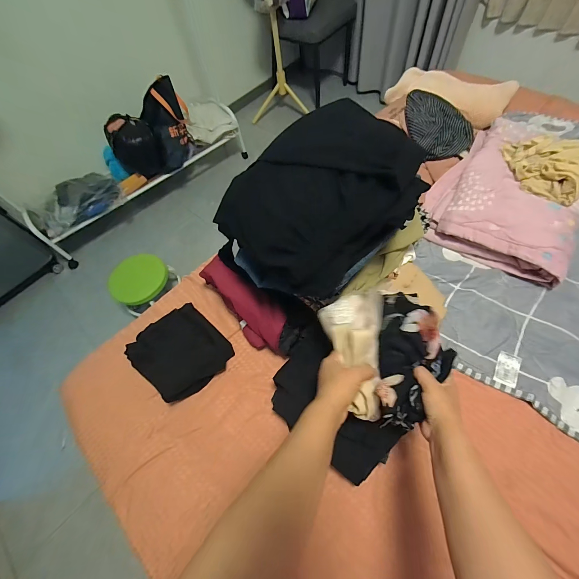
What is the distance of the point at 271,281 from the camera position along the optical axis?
0.53m

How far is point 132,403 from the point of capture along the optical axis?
0.65m

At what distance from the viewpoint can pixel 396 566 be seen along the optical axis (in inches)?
19.45

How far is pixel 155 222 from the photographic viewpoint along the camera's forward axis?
1.71m

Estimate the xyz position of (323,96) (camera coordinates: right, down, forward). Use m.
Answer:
(0.268, -1.519, 2.205)

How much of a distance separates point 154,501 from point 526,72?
2452mm

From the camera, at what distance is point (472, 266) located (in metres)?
0.73

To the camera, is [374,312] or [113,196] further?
[113,196]

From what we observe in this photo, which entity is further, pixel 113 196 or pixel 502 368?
pixel 113 196

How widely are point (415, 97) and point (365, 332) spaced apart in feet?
2.47

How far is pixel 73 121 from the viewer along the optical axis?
4.989 ft

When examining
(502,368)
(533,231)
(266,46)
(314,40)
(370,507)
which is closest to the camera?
(370,507)

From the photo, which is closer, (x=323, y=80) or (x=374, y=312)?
(x=374, y=312)

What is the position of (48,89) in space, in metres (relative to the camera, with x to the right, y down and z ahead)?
(-1.182, -0.980, 1.371)

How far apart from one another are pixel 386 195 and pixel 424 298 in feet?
1.04

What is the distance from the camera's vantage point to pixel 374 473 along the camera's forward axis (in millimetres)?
544

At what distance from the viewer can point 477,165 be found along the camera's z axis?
2.498 ft

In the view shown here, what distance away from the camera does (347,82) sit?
7.022 feet

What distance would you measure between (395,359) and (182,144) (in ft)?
5.28

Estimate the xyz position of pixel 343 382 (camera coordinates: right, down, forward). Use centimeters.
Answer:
(7.8, 13.3, 39.9)

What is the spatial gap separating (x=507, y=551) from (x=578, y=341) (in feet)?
1.87

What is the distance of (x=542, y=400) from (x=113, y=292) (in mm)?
1476

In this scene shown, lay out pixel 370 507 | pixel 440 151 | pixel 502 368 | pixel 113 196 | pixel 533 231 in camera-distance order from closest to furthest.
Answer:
pixel 370 507 < pixel 502 368 < pixel 533 231 < pixel 440 151 < pixel 113 196
